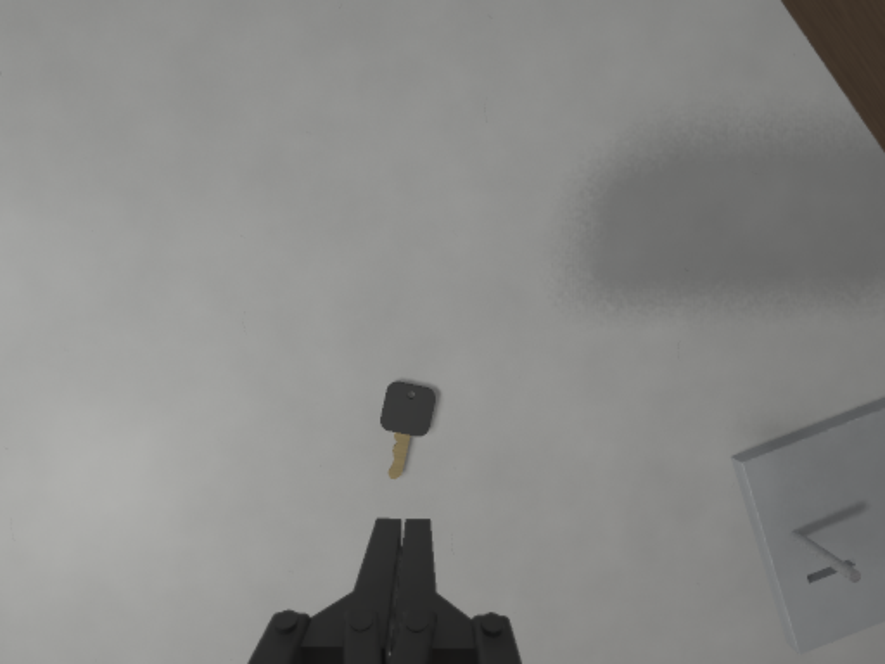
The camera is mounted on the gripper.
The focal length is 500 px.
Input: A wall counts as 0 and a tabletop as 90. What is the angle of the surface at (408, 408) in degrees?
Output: 90
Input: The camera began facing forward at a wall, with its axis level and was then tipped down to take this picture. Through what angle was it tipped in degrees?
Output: 82
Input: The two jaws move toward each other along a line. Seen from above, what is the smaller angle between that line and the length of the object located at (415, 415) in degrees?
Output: 78
